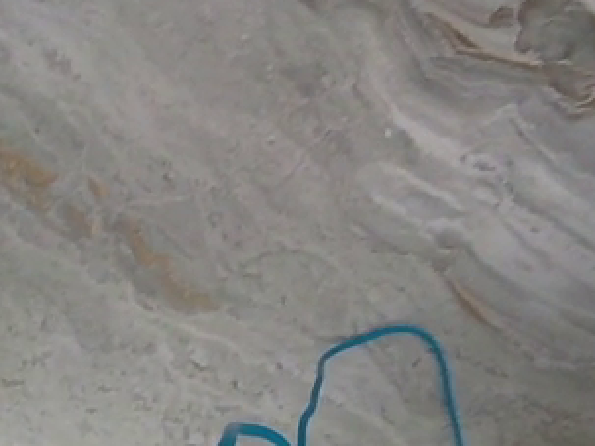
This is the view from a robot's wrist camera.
The distance between the lens and the spot at pixel column 326, row 234 is 22.0 centimeters.
As far as I can tell, the spot at pixel column 297, row 386 is 21.4 centimeters from the camera.
The estimated depth of the spot at pixel column 354, row 262 from the camera is 22.4 centimeters.
